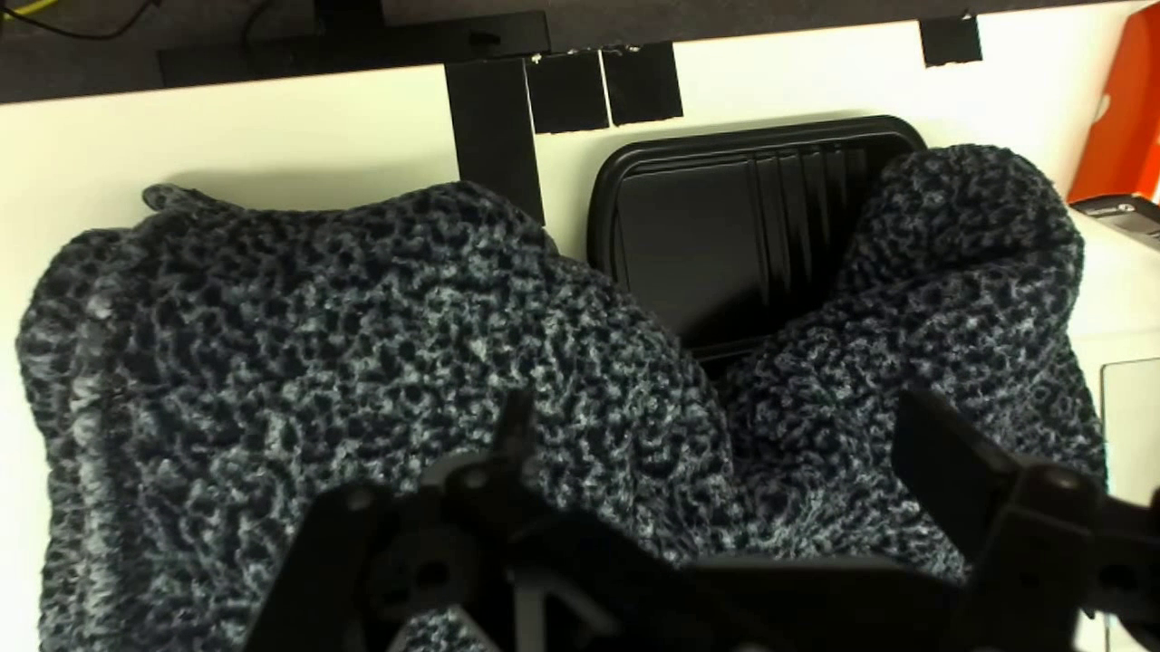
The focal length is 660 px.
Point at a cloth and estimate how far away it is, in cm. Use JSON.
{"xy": [272, 354], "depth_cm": 29.6}
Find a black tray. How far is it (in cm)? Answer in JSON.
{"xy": [722, 211], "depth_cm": 45.5}
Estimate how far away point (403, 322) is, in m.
0.308
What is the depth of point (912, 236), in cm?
41.0
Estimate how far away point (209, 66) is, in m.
1.099
